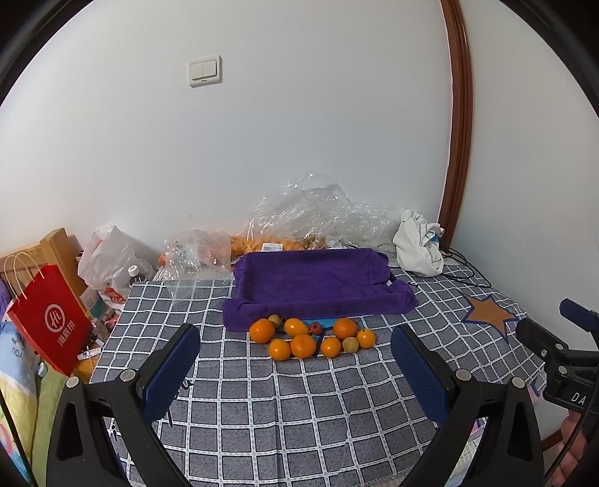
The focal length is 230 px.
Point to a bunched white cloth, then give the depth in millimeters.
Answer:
(417,244), 538 millimeters

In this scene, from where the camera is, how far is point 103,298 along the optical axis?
570 millimetres

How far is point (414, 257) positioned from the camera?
53.2cm

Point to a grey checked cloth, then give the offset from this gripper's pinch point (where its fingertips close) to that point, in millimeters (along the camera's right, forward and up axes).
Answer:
[261,412], offset (-45, 120, -163)

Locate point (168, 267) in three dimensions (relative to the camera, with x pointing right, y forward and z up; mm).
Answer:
(-300, 481, -17)

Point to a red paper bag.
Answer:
[52,318]

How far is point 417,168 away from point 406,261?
13.68 inches

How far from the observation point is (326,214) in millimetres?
662

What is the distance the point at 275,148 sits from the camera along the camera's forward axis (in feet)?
1.888

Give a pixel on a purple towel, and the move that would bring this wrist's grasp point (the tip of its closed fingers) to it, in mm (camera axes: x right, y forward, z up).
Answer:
(314, 284), offset (40, 378, -19)

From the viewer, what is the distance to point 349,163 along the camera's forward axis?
0.623 metres

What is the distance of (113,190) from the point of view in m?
0.542

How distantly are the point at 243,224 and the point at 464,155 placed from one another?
0.782 m

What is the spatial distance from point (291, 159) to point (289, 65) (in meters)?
0.278

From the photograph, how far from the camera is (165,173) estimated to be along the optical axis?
1.826 ft

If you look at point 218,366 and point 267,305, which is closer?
point 218,366

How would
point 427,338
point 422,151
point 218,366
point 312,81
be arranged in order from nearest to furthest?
point 218,366 → point 427,338 → point 312,81 → point 422,151

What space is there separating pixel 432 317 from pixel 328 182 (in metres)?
0.459

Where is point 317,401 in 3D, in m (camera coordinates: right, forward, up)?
(0.028, 0.269, -0.190)

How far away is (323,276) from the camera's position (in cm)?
53.5

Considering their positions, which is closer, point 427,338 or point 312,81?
point 427,338
